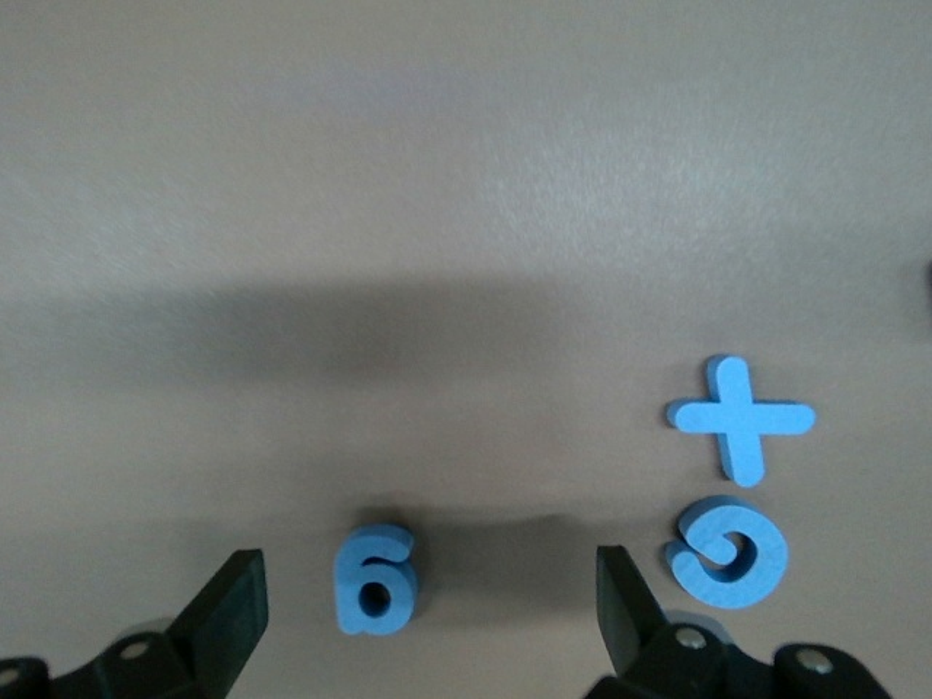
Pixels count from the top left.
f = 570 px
If this photo were mirrored left to right, would the blue cross end up on the right half?
no

Would lifting the blue cross straight up in the picture leave it on the left side of the image?
no

